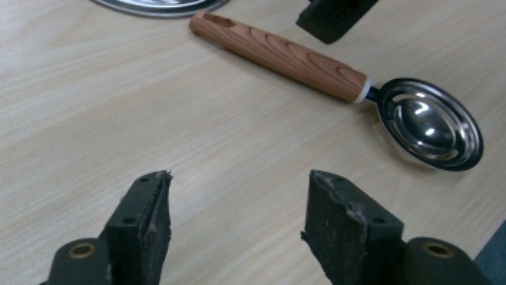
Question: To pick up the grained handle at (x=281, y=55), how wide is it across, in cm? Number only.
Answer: 2.1

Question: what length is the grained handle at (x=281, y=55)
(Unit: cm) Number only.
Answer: 12.5

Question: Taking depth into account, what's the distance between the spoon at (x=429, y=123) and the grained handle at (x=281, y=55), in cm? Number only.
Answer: 11.1

